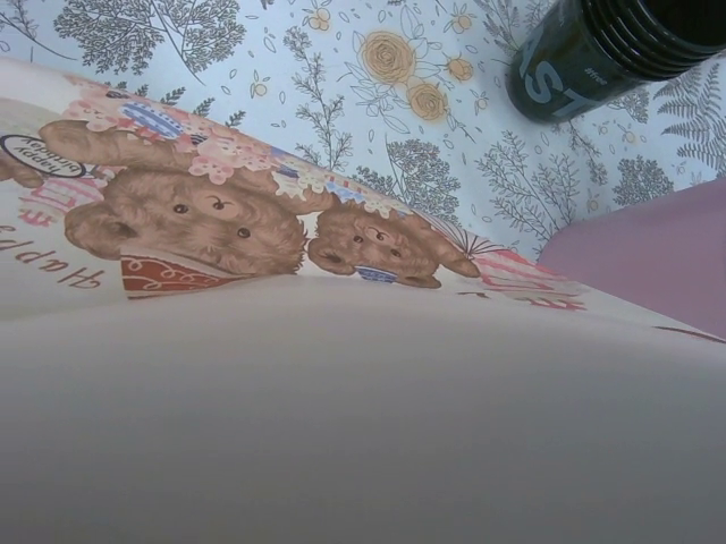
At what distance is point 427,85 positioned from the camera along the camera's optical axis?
1.034 feet

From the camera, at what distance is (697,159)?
0.38 metres

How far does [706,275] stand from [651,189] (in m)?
0.19

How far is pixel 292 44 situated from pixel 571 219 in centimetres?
23.6

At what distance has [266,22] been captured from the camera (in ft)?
0.95

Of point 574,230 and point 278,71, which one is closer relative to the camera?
point 278,71

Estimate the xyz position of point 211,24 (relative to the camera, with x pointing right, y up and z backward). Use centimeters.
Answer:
(-9.6, 16.0, -27.9)

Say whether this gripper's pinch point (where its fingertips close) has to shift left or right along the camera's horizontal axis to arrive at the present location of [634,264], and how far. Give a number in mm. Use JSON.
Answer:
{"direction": "right", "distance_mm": 150}

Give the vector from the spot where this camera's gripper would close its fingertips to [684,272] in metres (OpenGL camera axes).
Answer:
(0.157, 0.021, -0.064)

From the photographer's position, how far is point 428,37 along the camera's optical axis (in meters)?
0.32

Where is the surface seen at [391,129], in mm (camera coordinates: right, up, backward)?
(20, 101, -304)

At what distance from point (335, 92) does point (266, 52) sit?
0.166ft

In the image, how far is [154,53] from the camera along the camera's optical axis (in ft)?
0.88

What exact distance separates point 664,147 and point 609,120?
0.06 m

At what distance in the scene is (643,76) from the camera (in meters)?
0.24

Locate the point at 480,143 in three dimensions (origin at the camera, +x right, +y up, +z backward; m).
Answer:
(0.085, 0.097, -0.322)

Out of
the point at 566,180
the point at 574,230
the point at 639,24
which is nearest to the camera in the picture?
the point at 639,24

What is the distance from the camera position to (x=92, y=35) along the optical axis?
0.853 feet

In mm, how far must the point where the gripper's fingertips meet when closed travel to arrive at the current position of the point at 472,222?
191

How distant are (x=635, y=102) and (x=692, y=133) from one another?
0.06 metres

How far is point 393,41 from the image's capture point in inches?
12.27

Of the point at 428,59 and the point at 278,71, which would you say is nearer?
the point at 278,71

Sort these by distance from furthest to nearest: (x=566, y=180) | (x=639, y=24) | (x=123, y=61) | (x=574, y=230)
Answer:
(x=566, y=180) → (x=574, y=230) → (x=123, y=61) → (x=639, y=24)

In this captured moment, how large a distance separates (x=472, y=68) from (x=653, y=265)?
0.625 ft

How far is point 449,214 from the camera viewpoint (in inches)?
12.17

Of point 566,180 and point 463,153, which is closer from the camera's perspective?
point 463,153
